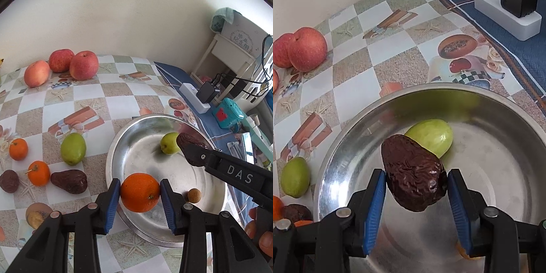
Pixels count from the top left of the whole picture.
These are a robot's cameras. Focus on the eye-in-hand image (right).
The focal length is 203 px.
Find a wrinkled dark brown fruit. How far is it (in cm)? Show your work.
Location: (414, 173)
Edge pixels: (387, 185), (437, 156)
Span in pixels = sqrt((437 - 387)^2 + (185 - 156)^2) = 58 px
True span: about 3.3 cm
Depth = focal length * true span / span in pixels = 203 * 3.3 / 58 = 11.5 cm
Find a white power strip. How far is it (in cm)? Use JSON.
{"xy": [507, 17], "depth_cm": 22.8}
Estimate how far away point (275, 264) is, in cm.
4.2
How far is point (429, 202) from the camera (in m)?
0.10
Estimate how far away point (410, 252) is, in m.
0.16
